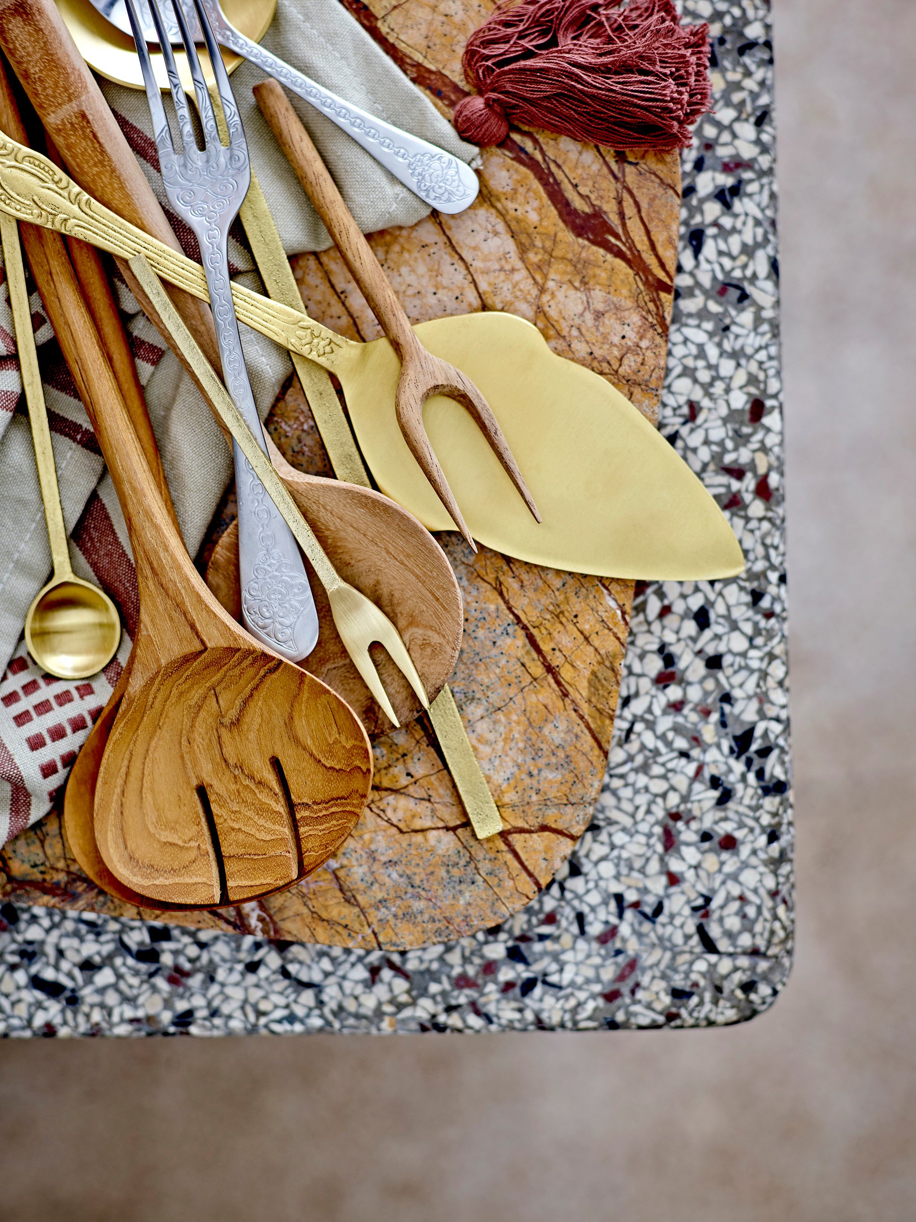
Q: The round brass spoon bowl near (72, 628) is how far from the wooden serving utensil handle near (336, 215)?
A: approx. 6 in
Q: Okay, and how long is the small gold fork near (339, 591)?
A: approx. 6 in
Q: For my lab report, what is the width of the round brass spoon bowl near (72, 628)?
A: approx. 1 in
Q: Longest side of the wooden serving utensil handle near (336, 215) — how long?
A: approx. 4 in
